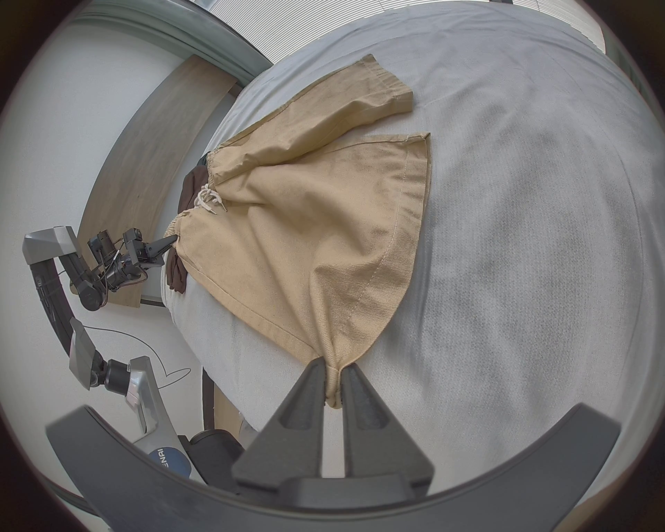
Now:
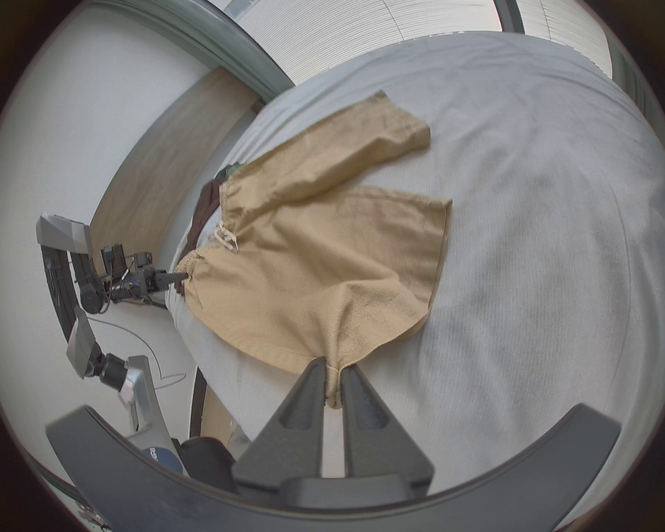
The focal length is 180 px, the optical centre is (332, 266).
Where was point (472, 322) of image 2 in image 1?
[479, 293]
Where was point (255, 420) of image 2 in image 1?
[256, 410]
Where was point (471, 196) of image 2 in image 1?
[469, 154]
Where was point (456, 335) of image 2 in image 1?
[462, 309]
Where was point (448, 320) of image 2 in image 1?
[452, 293]
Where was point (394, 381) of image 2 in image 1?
[395, 363]
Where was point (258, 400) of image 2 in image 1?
[257, 390]
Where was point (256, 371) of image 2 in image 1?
[252, 360]
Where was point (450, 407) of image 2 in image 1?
[458, 389]
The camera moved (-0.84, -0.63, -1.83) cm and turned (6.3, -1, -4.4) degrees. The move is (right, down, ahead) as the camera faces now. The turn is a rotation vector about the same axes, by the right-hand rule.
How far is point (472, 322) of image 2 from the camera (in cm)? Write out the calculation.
Match in image 1: (479, 293)
Lens distortion: too large to triangulate
Estimated depth ≈ 11.5 cm
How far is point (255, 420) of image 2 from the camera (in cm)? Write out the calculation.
Match in image 1: (256, 410)
Lens distortion: too large to triangulate
Estimated depth ≈ 19.2 cm
